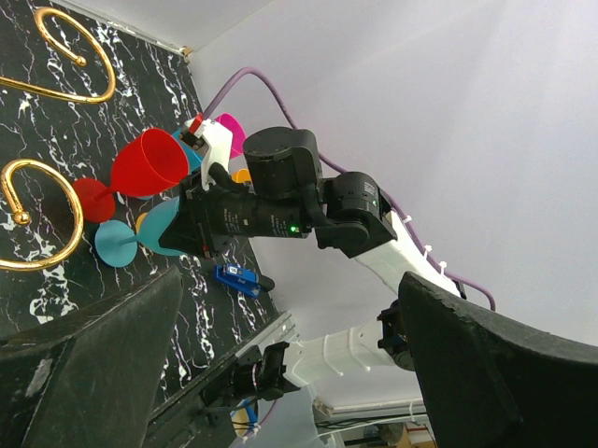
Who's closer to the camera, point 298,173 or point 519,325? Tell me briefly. That would be point 519,325.
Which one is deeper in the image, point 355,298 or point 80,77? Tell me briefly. Point 355,298, by depth.
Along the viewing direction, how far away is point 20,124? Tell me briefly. Depth: 505mm.
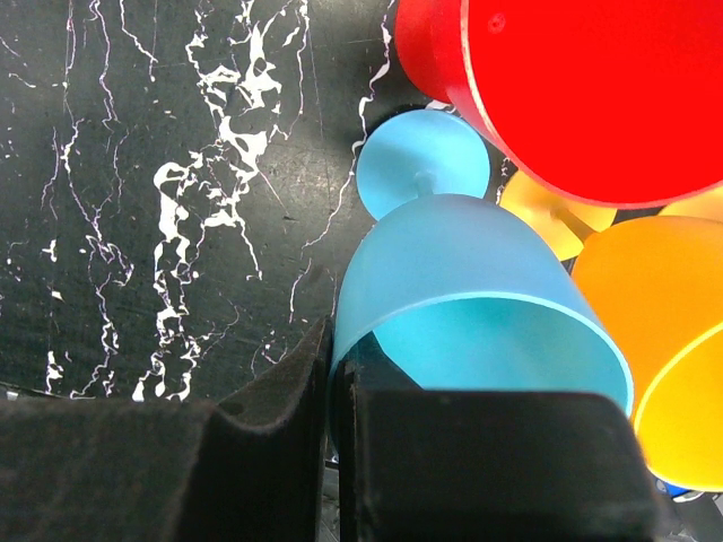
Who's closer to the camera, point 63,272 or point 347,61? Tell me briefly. That would be point 347,61.
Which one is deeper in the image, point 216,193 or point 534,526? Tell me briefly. Point 216,193, by depth.
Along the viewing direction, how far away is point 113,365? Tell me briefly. Depth: 330mm.
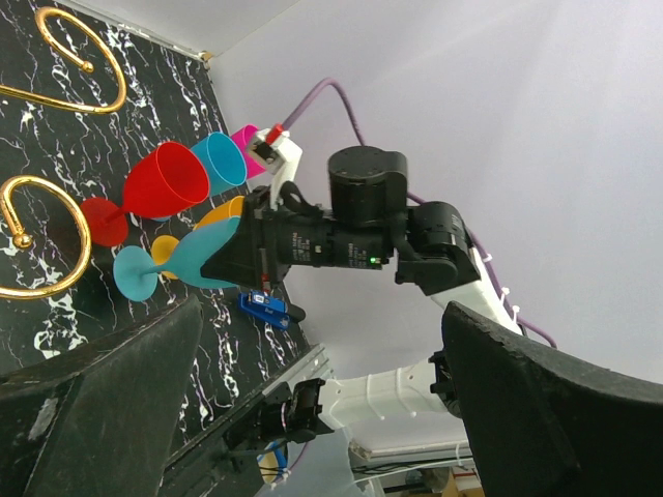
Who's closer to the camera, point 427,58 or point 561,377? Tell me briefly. That would be point 561,377.
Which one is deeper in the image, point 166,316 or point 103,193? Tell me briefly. Point 103,193, by depth.
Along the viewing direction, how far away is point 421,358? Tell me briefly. Depth: 882mm.
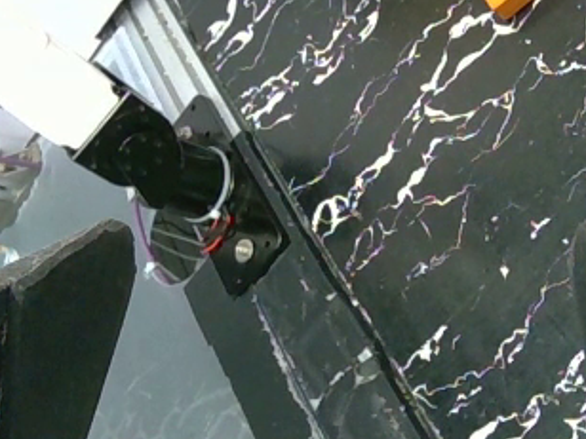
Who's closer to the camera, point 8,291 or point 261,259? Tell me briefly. That would be point 8,291.
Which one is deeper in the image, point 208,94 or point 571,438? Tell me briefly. Point 208,94, by depth.
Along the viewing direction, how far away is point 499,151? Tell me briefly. Depth: 467mm.
